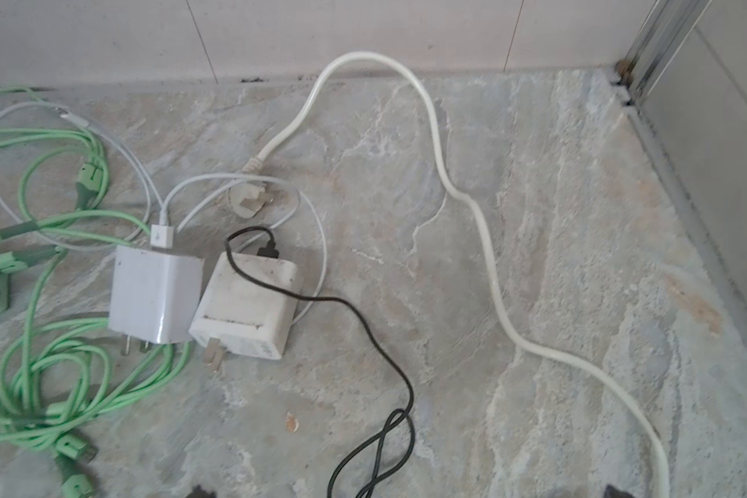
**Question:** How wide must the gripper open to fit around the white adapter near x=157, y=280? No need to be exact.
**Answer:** Around 5 centimetres, I'd say.

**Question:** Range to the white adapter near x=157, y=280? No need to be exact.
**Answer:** The depth is 24 centimetres.

